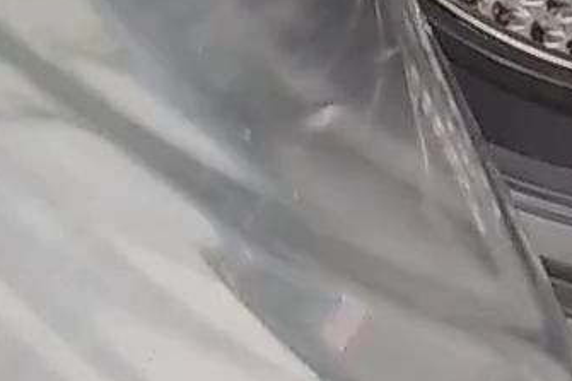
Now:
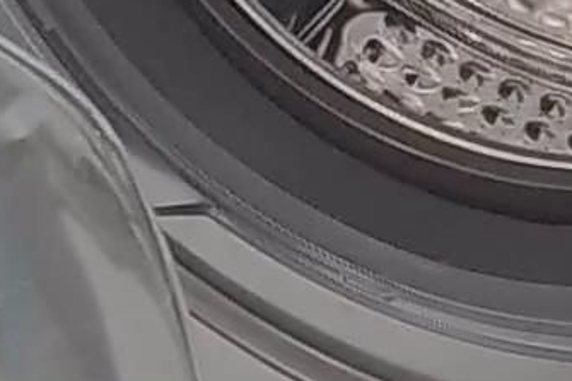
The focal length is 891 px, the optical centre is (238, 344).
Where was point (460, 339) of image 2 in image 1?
[546, 217]
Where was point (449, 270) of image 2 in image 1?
[539, 163]
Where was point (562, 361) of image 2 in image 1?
out of view
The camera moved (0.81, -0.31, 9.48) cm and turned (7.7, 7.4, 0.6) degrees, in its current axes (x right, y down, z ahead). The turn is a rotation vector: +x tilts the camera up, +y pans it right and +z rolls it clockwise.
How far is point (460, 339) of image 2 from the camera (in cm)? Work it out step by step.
In image 1: (546, 217)
Lens distortion: too large to triangulate
Estimated depth ≈ 30.5 cm
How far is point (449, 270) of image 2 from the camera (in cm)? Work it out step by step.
In image 1: (539, 163)
Lens distortion: too large to triangulate
Estimated depth ≈ 30.2 cm
